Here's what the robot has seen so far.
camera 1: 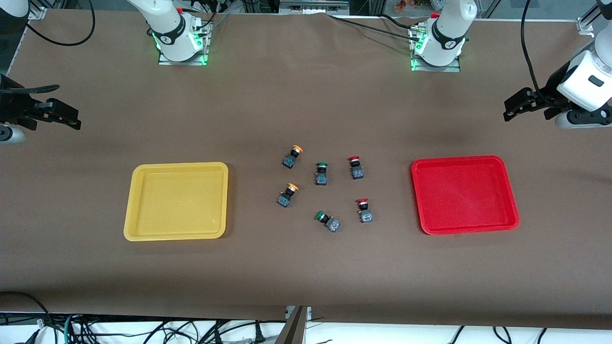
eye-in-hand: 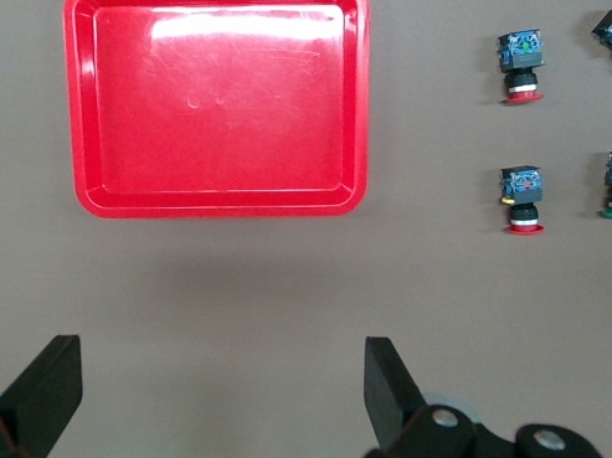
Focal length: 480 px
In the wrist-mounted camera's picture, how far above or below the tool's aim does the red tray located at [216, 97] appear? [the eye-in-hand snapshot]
Up 0.11 meters
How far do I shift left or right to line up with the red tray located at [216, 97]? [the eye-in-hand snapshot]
Left 0.04 meters
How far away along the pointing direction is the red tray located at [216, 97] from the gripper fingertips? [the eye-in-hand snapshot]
About 0.41 meters
